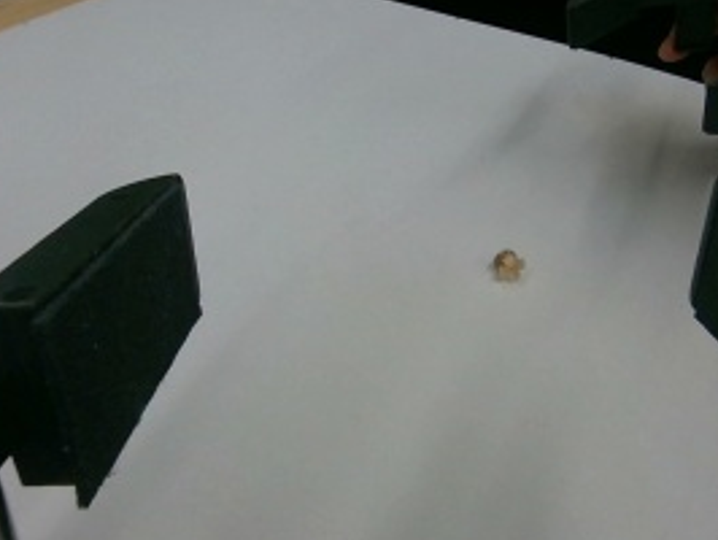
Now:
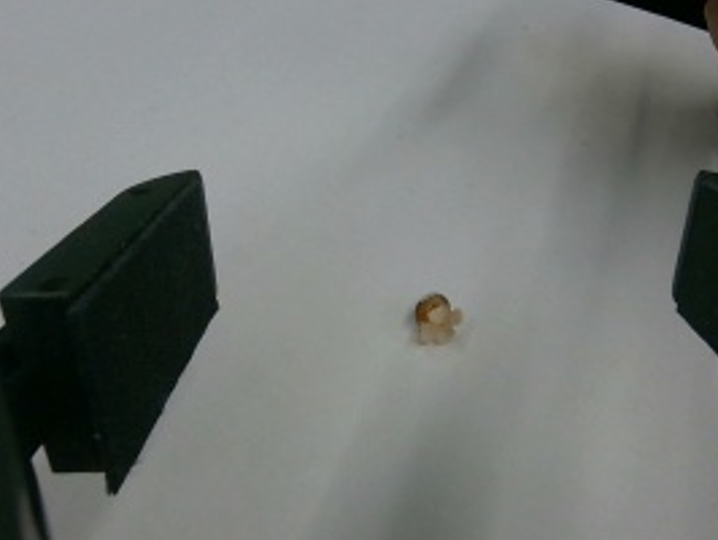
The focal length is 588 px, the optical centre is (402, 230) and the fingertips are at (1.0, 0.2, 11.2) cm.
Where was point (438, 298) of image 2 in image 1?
[509, 252]
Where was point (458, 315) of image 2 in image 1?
[522, 263]
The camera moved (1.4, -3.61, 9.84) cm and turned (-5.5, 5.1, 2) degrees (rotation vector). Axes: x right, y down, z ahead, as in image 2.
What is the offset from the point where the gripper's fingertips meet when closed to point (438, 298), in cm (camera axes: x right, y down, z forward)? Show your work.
Same point in image 1: (509, 252)
Lens distortion: small
With the camera's turn undone = (509, 252) rotated by (5.5, -5.1, -2) degrees = (455, 193)
Disparity in y = 193 − 298 = -105 px
Pixels from centre = 193 − 230 = -37 px
Depth = (focal length × move down − pixels from centre × move ahead) / disparity = (588 × (-3.61) − (-37) × 9.84) / (-105) = (-2122.68 − (-364.08)) / (-105) = -1758.6 / (-105) = 16.7 cm
Right of the camera = (x − centre x) × depth / focal length = (438 − 402) × 16.7 / 588 = 1.0 cm
Down from the camera = (y − centre y) × depth / focal length = (298 − 230) × 16.7 / 588 = 1.9 cm
Offset = (right, down, depth) − fingertips = (1.0, 1.9, 16.7) − (1.0, 0.2, 11.2) = (0.0, 1.7, 5.5) cm
Would closing now pinch that exact spot? no
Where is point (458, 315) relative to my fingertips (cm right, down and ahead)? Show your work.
Same point in image 1: (522, 263)
Lens distortion: small
With the camera's turn undone = (522, 263) rotated by (5.5, -5.1, -2) degrees = (468, 203)
Disparity in y = 203 − 315 = -112 px
Pixels from centre = 203 − 230 = -27 px
Depth = (focal length × move down − pixels from centre × move ahead) / disparity = (588 × (-3.61) − (-27) × 9.84) / (-112) = (-2122.68 − (-265.68)) / (-112) = -1857 / (-112) = 16.6 cm
Right of the camera = (x − centre x) × depth / focal length = (458 − 402) × 16.6 / 588 = 1.6 cm
Down from the camera = (y − centre y) × depth / focal length = (315 − 230) × 16.6 / 588 = 2.4 cm
Offset = (right, down, depth) − fingertips = (1.6, 2.4, 16.6) − (1.0, 0.2, 11.2) = (0.6, 2.2, 5.4) cm
Would closing now pinch that exact spot? no
